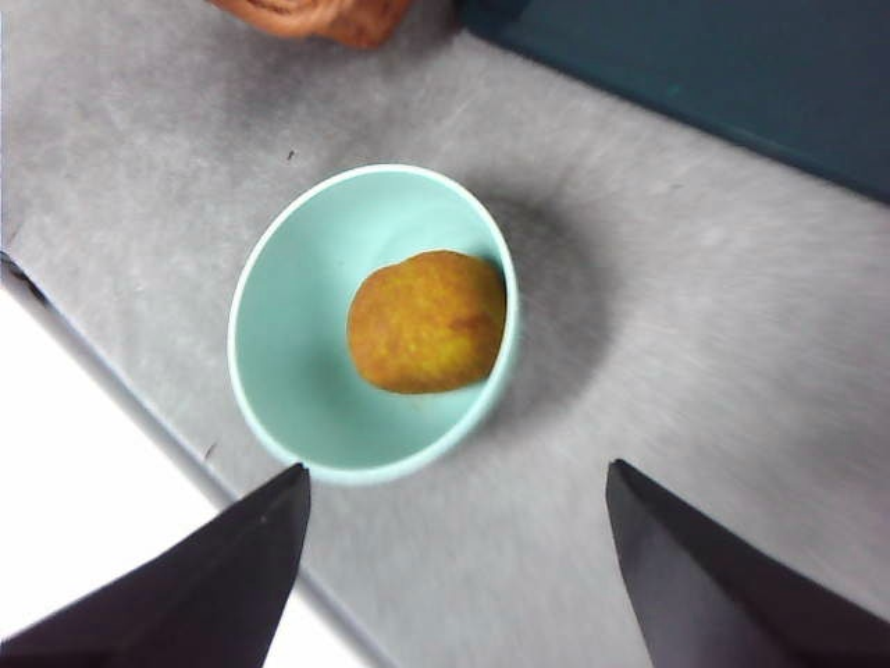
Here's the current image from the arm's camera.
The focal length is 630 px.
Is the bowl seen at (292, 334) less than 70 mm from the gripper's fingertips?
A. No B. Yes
A.
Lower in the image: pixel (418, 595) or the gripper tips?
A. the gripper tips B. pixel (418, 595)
B.
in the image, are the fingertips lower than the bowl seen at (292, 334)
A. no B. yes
B.
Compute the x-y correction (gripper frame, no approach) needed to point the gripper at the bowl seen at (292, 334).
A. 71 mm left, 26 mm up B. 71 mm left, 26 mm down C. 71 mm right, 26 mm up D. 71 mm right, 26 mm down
B.
